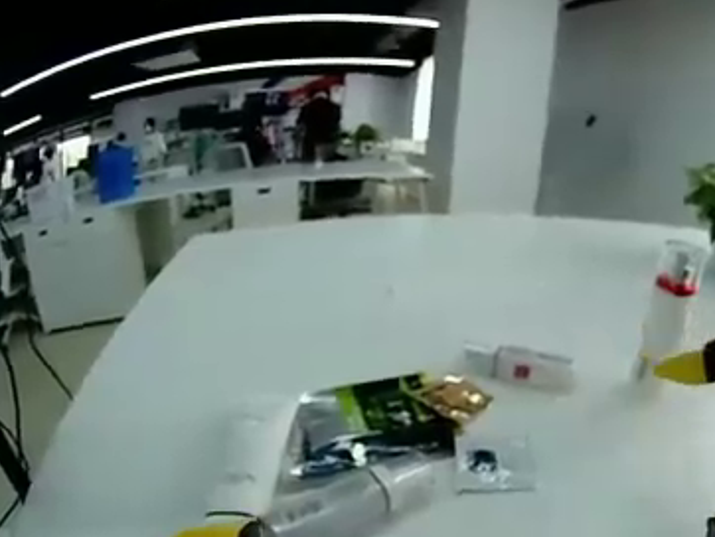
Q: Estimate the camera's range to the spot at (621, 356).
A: 0.42 m.
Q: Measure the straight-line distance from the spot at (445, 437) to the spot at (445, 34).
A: 3.12 m.
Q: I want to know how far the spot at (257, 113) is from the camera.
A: 4.70 m.
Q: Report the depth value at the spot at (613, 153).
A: 2.66 m.
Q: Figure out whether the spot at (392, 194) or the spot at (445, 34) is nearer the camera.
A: The spot at (445, 34).
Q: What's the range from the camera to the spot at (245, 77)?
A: 5.24 m.
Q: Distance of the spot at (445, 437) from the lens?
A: 0.32 m.
